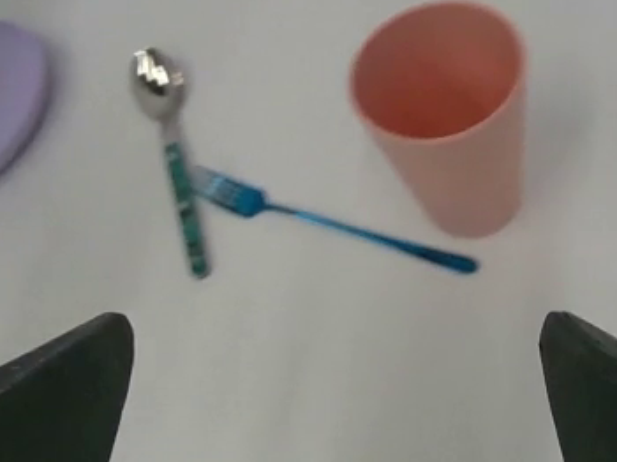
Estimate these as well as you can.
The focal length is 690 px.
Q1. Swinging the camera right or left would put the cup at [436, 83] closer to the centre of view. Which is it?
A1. right

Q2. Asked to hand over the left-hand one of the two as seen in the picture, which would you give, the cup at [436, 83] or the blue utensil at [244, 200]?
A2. the blue utensil

